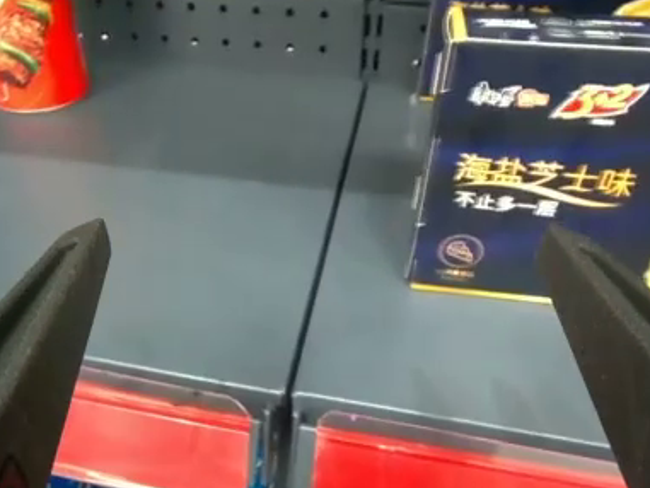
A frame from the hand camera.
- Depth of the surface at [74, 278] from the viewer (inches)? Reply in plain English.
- As far as I can tell, the surface at [74, 278] is 3.9 inches from the camera.
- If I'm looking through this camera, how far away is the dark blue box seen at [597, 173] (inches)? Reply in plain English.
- The dark blue box seen at [597, 173] sits 7.6 inches from the camera.
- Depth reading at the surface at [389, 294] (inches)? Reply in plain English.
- From the lens, the surface at [389, 294] is about 9.2 inches away.
